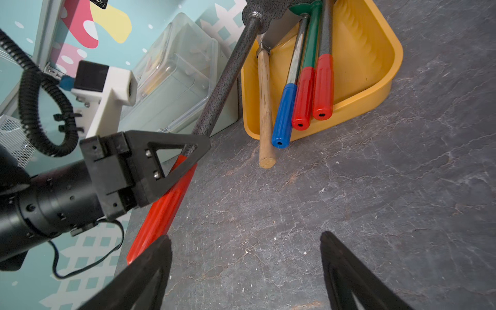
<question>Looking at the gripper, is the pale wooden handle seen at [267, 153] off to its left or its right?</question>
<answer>Right, I think.</answer>
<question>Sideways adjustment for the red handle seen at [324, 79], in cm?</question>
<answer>Approximately 11.3 centimeters right.</answer>
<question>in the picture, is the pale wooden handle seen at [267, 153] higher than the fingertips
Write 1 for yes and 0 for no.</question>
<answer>1.</answer>
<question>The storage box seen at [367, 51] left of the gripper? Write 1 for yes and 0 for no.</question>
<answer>0</answer>
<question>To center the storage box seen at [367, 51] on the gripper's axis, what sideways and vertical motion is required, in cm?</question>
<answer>Aligning the claw with the storage box seen at [367, 51] in gripper coordinates takes 21.8 centimeters right and 9.7 centimeters up.</answer>
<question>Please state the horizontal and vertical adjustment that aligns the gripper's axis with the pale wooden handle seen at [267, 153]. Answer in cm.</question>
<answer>It's 3.2 centimeters right and 2.5 centimeters down in the gripper's frame.</answer>
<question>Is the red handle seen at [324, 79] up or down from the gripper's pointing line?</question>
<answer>In the gripper's frame, the vertical direction toward the red handle seen at [324, 79] is up.</answer>
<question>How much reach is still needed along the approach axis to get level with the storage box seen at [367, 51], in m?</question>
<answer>0.288 meters forward.</answer>
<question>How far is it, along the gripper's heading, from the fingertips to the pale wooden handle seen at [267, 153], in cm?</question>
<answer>15.5 centimeters or so.</answer>
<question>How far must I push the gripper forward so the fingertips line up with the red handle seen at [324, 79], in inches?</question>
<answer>8.0 inches or so.</answer>
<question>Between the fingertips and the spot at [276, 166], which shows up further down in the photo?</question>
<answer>The fingertips are further down in the photo.</answer>
